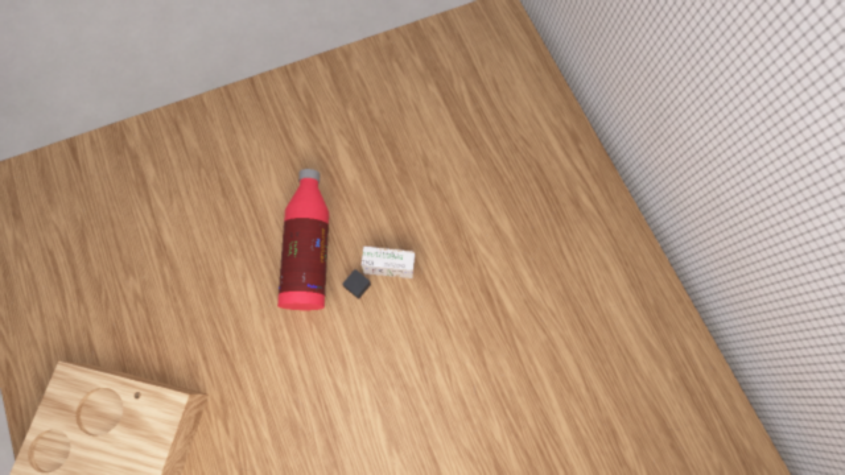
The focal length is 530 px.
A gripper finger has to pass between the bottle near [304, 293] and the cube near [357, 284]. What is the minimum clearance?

around 0.9 inches

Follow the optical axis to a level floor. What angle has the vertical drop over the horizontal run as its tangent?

around 73 degrees

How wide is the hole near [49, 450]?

around 1.9 inches

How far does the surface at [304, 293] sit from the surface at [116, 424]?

around 10.5 inches

